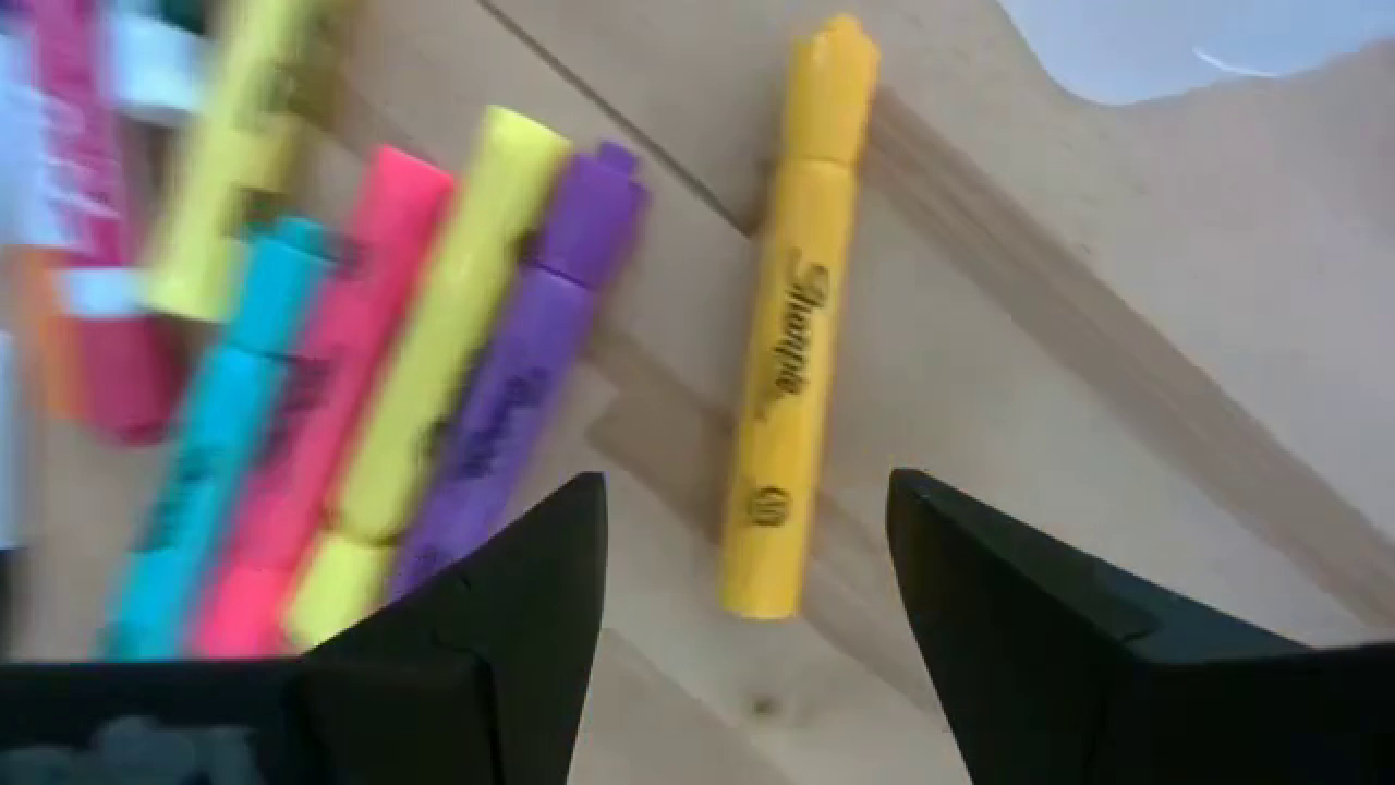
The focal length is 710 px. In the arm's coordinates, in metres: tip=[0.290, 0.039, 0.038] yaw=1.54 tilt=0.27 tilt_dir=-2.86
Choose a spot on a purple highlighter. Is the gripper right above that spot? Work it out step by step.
Purple highlighter: pixel (598, 197)
Spot straight below the gripper: (759, 463)
Error right in the picture ≈ -0.033 m
Error up in the picture ≈ 0.052 m
Picture right, in the arm's axes = (cos(yaw), sin(yaw)) = (cos(1.54), sin(1.54)) = (0.031, 1.000)
Picture up, in the arm's axes = (-sin(yaw), cos(yaw)) = (-1.000, 0.031)
Move = error right * picture right + error up * picture up = -0.033 * (0.031, 1.000) + 0.052 * (-1.000, 0.031) = (-0.053, -0.031) m
New position = tip + move = (0.290, 0.039) + (-0.053, -0.031) = (0.237, 0.008) m
Length of the move = sqrt((-0.053)^2 + (-0.031)^2) = 0.061 m
Lined up (within 0.02 m)? 0.061 >= 0.02, so no
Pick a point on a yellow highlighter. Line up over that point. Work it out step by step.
Yellow highlighter: pixel (772, 487)
Spot straight below the gripper: (759, 463)
Error right in the picture ≈ 0.003 m
Error up in the picture ≈ -0.005 m
Picture right, in the arm's axes = (cos(yaw), sin(yaw)) = (cos(1.54), sin(1.54)) = (0.031, 1.000)
Picture up, in the arm's axes = (-sin(yaw), cos(yaw)) = (-1.000, 0.031)
Move = error right * picture right + error up * picture up = 0.003 * (0.031, 1.000) + (-0.005) * (-1.000, 0.031) = (0.005, 0.003) m
New position = tip + move = (0.290, 0.039) + (0.005, 0.003) = (0.295, 0.042) m
Length of the move = sqrt(0.005^2 + 0.003^2) = 0.006 m
Already lined up (within 0.02 m)? 0.006 < 0.02, so yes
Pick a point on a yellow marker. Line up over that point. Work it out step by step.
Yellow marker: pixel (519, 151)
Spot straight below the gripper: (759, 463)
Error right in the picture ≈ -0.048 m
Error up in the picture ≈ 0.062 m
Picture right, in the arm's axes = (cos(yaw), sin(yaw)) = (cos(1.54), sin(1.54)) = (0.031, 1.000)
Picture up, in the arm's axes = (-sin(yaw), cos(yaw)) = (-1.000, 0.031)
Move = error right * picture right + error up * picture up = -0.048 * (0.031, 1.000) + 0.062 * (-1.000, 0.031) = (-0.063, -0.046) m
New position = tip + move = (0.290, 0.039) + (-0.063, -0.046) = (0.227, -0.007) m
Length of the move = sqrt((-0.063)^2 + (-0.046)^2) = 0.078 m
Already lined up (within 0.02 m)? 0.078 >= 0.02, so no
